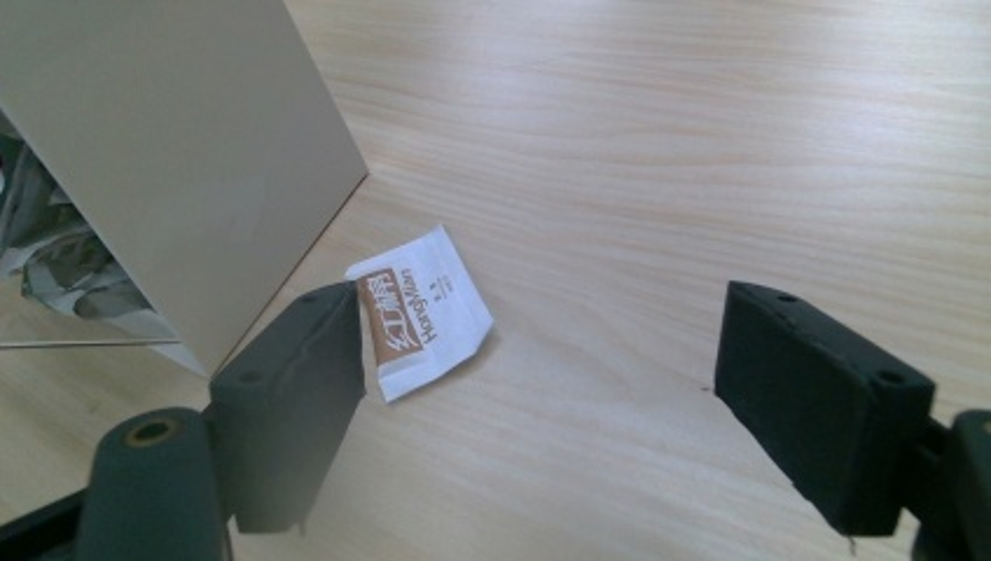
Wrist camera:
Query: What's the white packet located at (x=424, y=307)'s width? Round it. Write numbers in words.
Result: Five centimetres
Query: What's the range from the camera to the white packet located at (x=424, y=307)? Round it. Write numbers in words.
Result: Twenty-two centimetres
